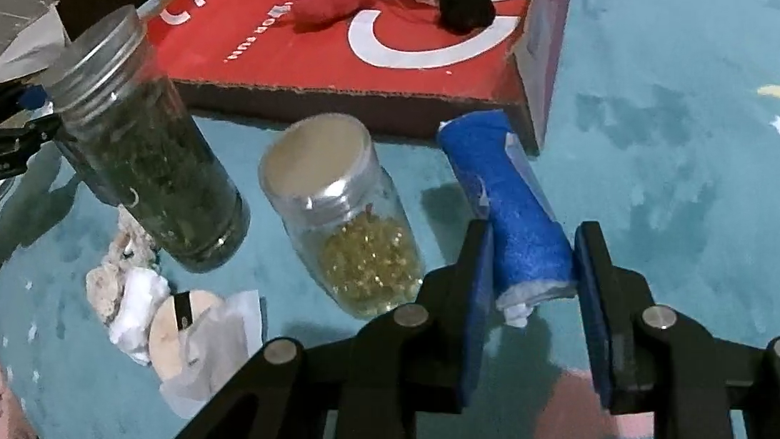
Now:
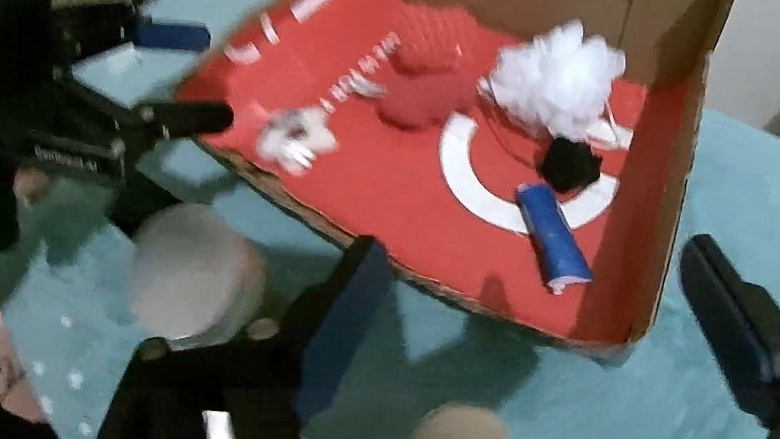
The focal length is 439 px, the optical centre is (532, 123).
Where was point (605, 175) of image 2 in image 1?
[505, 16]
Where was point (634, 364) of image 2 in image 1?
[564, 148]
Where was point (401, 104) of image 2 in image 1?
[308, 1]
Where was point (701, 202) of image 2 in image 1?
[610, 19]
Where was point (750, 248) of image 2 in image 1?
[673, 43]
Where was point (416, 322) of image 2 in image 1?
hidden
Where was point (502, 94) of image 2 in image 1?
out of view
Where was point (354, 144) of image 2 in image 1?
[274, 52]
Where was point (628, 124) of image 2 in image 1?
out of view
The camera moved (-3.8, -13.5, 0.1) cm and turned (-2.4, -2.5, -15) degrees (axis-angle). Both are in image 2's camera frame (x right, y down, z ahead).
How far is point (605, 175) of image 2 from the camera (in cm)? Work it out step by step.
Same point in image 1: (505, 16)
Lens distortion: small
Without the rotation = (505, 16) rotated by (2.4, 2.5, 15) degrees = (555, -4)
Parallax in y = -4 - 175 = -179 px
Pixels from centre = -4 - 123 = -127 px
Depth = (focal length · move down - pixels from centre · move ahead) / parallax = (439 · (-13.5) - (-127) · 0.1) / (-179) = (-5926.5 - (-12.7)) / (-179) = -5913.8 / (-179) = 33.0 cm
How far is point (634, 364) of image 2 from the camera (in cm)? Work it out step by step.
Same point in image 1: (564, 148)
Lens distortion: too large to triangulate
Depth ≈ 22.9 cm
